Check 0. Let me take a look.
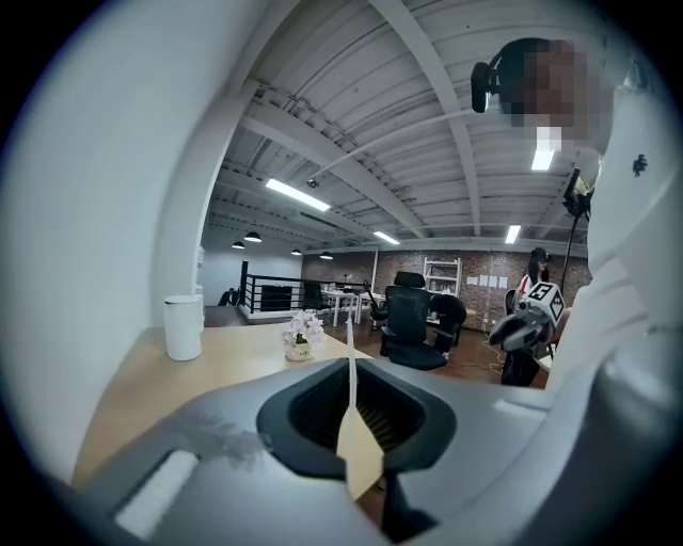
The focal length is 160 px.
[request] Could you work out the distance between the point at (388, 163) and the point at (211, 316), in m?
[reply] roughly 3.97 m
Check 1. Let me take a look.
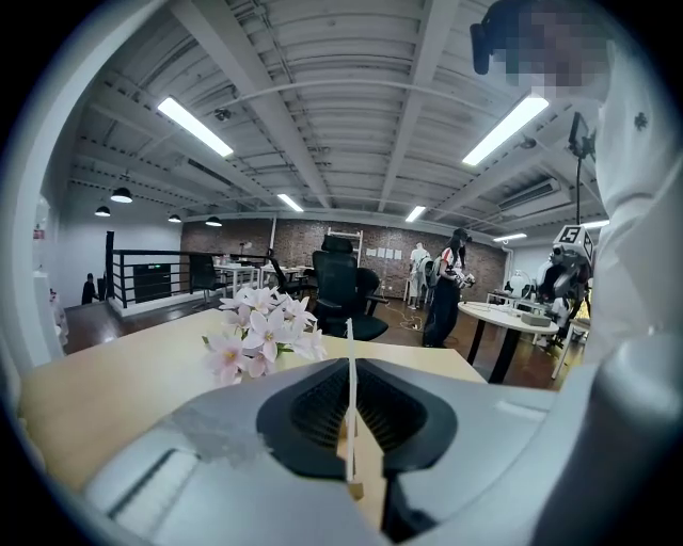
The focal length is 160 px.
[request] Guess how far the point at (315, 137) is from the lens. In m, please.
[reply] roughly 1.96 m
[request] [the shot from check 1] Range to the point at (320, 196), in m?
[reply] roughly 3.54 m
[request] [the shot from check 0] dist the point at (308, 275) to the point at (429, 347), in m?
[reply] roughly 4.55 m
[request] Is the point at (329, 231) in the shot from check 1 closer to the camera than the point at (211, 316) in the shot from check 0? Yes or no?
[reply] no
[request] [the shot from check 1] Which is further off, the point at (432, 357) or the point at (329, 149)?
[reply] the point at (329, 149)
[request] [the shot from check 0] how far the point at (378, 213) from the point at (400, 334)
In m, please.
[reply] roughly 3.12 m
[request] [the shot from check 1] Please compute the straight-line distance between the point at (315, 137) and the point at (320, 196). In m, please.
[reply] roughly 1.61 m
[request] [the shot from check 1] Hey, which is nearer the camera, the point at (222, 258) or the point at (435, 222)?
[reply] the point at (222, 258)
